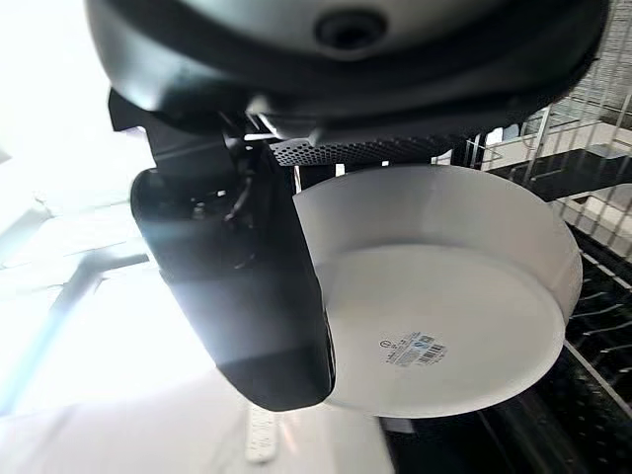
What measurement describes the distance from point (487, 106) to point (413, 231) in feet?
0.178

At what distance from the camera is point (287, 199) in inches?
2.44

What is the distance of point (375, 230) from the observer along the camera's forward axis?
102 mm

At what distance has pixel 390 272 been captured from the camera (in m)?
0.107

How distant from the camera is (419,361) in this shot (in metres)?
0.149

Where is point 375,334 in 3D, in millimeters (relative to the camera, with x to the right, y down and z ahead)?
(28, 40, 136)

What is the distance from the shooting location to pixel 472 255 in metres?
0.098

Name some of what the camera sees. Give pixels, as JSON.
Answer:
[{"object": "small label", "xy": [415, 350]}, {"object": "dish", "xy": [455, 307]}]

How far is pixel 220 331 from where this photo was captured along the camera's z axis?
0.213 feet

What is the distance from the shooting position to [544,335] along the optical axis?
11.8cm

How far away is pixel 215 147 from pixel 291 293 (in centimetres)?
3.2

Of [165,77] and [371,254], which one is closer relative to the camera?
[165,77]

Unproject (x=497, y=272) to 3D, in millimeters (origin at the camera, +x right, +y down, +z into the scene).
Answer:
(62, 9, 101)

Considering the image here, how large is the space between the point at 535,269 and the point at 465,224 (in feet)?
0.096

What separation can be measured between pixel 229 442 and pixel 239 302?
0.856 m

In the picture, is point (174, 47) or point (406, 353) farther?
point (406, 353)

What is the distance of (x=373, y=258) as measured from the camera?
0.335ft

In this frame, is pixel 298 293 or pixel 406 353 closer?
pixel 298 293
